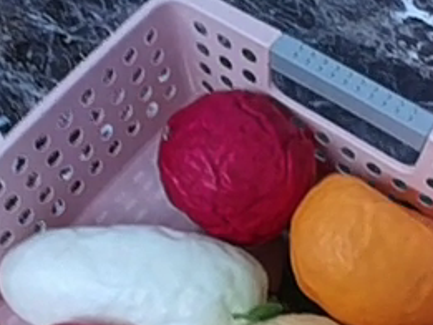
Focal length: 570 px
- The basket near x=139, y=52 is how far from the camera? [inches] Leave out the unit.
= 10.8
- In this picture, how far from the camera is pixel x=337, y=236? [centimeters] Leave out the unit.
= 21.8
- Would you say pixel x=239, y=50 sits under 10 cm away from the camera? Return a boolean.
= false
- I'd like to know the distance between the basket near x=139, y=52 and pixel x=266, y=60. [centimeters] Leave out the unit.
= 6.3
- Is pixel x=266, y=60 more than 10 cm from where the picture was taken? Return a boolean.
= true
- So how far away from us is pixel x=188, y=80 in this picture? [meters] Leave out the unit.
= 0.316
